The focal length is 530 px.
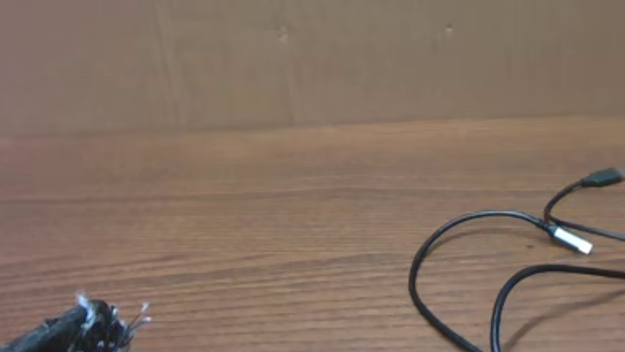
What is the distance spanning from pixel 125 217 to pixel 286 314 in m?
0.224

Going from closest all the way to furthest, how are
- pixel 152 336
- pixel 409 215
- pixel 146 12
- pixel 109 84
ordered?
1. pixel 152 336
2. pixel 409 215
3. pixel 146 12
4. pixel 109 84

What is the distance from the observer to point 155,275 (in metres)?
0.439

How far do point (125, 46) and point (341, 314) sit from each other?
46.5 centimetres

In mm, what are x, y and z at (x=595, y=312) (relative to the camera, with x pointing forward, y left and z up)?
(326, -185, -90)

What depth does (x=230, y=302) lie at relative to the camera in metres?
0.397

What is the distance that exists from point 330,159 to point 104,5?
1.089 feet

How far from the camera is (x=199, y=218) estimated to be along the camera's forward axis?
1.651 feet

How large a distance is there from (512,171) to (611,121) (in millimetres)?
169

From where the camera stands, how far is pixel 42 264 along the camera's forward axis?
0.478 meters

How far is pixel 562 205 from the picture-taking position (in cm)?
43.4

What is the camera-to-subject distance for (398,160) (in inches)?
21.73

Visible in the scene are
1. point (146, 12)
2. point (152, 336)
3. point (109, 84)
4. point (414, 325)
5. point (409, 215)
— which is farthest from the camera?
point (109, 84)

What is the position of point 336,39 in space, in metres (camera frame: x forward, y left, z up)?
(0.608, -0.030, 0.160)

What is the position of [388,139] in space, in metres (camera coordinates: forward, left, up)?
(0.600, -0.089, 0.042)

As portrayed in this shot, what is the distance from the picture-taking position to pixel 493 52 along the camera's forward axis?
0.575m

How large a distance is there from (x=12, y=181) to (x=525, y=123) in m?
0.585

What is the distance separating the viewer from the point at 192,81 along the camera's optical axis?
2.207 feet

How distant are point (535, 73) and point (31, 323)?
1.755 ft

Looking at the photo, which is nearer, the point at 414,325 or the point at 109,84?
the point at 414,325

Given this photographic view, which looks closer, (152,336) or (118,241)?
(152,336)

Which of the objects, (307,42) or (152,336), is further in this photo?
(307,42)

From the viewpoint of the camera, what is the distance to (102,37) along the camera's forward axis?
2.196 ft
